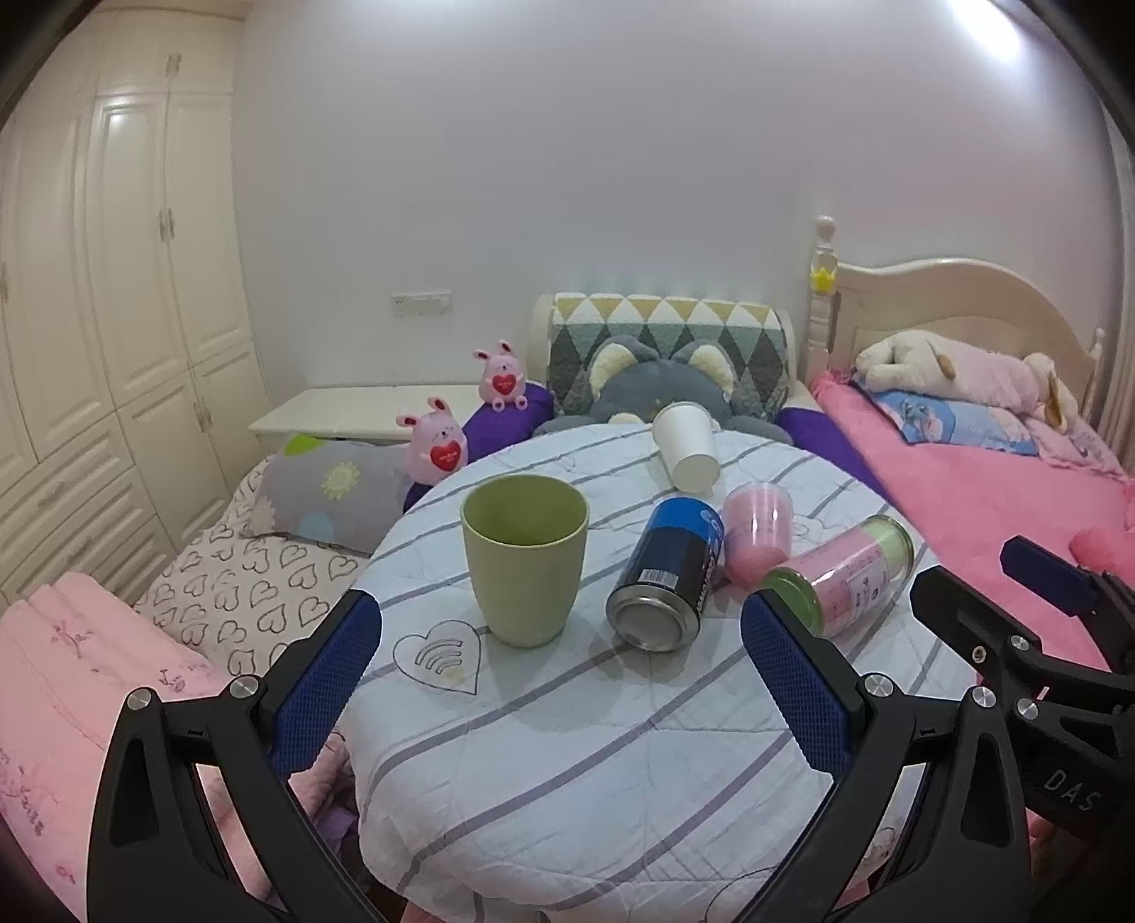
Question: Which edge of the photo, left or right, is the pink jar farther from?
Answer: Left

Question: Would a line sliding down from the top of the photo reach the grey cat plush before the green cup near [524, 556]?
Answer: Yes

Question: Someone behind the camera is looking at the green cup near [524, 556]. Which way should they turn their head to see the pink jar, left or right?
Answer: Right

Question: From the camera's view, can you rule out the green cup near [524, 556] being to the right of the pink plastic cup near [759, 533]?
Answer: Yes

